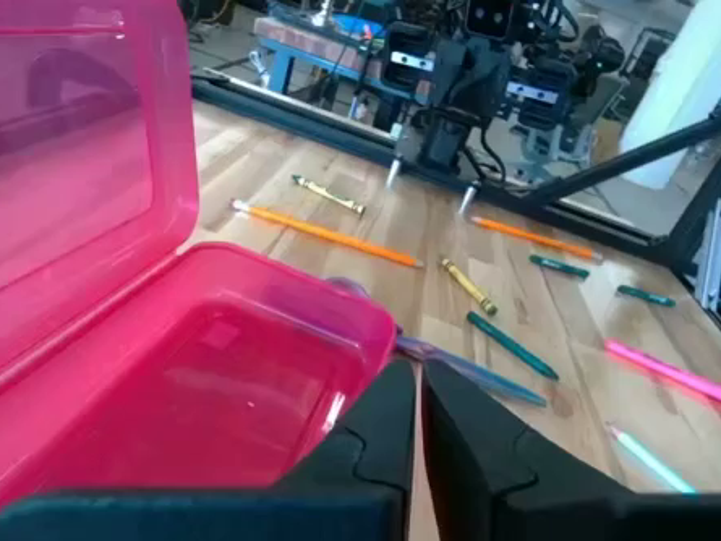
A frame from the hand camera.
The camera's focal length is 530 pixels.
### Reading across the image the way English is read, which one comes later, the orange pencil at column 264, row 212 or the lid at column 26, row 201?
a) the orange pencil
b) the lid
a)

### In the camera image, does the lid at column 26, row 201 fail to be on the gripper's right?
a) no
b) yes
b)

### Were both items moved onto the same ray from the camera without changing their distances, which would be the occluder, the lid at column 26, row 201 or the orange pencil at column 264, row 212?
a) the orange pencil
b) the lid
b)

